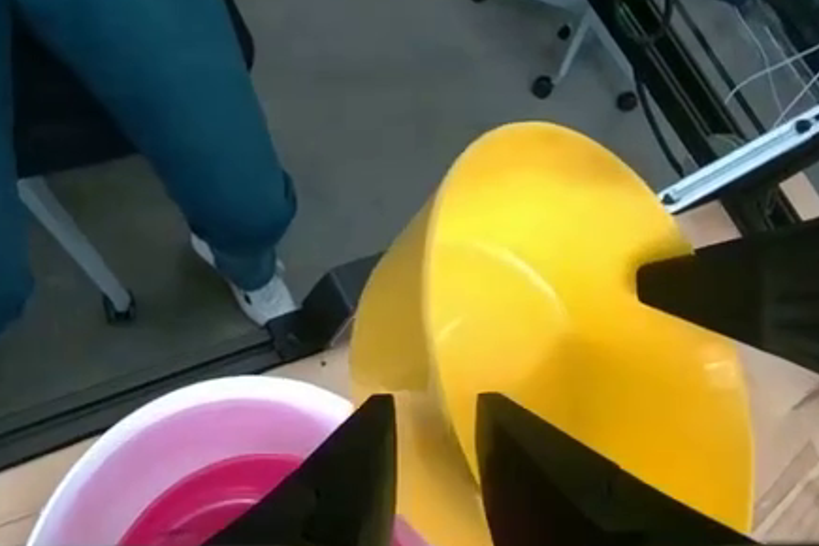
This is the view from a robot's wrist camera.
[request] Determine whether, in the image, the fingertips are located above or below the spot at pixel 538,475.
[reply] above
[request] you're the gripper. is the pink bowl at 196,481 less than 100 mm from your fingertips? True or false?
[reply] false
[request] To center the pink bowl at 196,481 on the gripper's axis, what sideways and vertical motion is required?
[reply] left: 85 mm, down: 90 mm
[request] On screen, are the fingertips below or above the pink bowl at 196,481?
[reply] above
